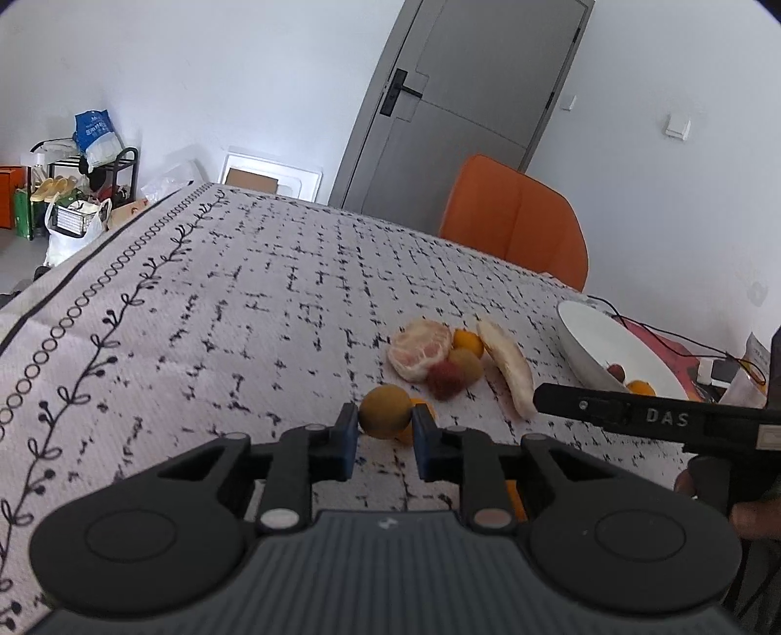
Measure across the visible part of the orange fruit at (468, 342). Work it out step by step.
Actual span ≈ 2.6 cm
Edge pixels: (453, 335), (483, 349)
Span in pixels = √((483 - 453)² + (349 - 335)²) = 33 px
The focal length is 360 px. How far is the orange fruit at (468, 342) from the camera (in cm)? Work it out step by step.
Distance = focal length · actual span / span in pixels = 360 · 2.6 / 33 = 28.4 cm
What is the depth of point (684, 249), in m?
0.801
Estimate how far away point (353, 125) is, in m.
1.456
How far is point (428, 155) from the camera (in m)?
1.577
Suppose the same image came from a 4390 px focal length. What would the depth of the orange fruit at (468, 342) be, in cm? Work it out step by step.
Distance = focal length · actual span / span in pixels = 4390 · 2.6 / 33 = 345.9 cm
